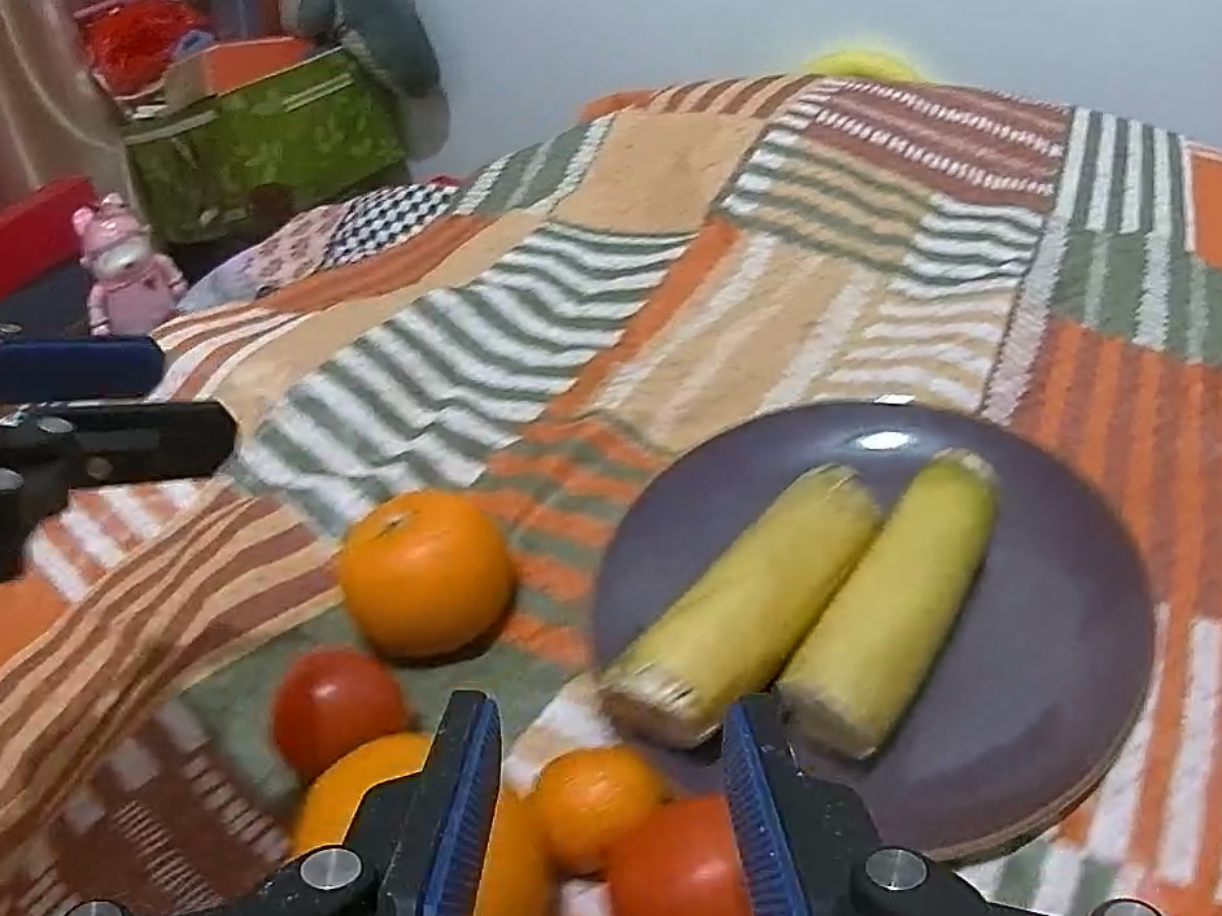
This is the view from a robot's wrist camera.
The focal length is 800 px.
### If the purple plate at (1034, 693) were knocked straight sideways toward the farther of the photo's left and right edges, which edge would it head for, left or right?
left

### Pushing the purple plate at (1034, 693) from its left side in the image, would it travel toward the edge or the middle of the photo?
the edge

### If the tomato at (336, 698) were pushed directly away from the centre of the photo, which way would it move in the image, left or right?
left

